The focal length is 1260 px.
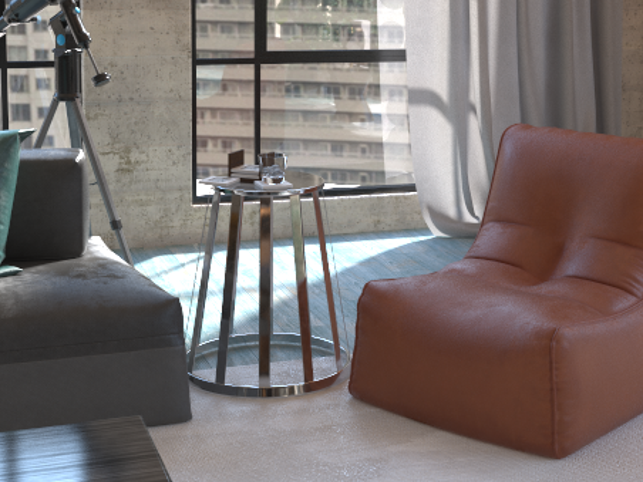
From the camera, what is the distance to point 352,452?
3.41 m

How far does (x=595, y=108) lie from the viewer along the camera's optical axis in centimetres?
588

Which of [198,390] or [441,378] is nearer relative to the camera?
[441,378]

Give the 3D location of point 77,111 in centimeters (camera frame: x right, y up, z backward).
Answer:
(-91, 49, -480)

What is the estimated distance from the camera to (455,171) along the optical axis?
229 inches

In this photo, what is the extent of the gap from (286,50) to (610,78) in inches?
60.3

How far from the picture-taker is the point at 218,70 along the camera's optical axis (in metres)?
5.66

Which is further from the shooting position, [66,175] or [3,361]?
[66,175]

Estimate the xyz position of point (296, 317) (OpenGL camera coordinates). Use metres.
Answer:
(-0.09, -0.27, -4.62)

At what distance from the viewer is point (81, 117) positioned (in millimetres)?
4801

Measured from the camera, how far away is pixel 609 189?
3.77 m

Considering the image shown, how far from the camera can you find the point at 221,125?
5.72 meters

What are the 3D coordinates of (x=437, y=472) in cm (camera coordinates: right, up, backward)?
(30, -59, -326)

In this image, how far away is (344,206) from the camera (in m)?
5.91

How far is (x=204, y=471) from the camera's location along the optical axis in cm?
330

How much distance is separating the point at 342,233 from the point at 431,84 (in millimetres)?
814

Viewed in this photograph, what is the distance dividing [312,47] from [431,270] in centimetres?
124

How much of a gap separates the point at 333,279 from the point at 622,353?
1.84 m

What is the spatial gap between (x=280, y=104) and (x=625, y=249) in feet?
7.96

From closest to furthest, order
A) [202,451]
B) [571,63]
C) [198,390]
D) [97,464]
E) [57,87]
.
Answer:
1. [97,464]
2. [202,451]
3. [198,390]
4. [57,87]
5. [571,63]

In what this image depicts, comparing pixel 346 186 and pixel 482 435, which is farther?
pixel 346 186

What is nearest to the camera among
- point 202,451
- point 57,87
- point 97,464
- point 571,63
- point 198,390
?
point 97,464

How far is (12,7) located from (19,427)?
6.45 ft
